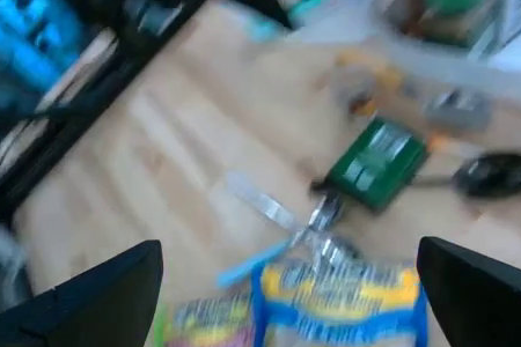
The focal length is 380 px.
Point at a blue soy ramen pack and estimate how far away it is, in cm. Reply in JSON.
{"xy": [340, 317], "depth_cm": 29.2}
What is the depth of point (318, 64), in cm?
45.8
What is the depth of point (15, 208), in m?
0.629
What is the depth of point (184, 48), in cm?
58.9
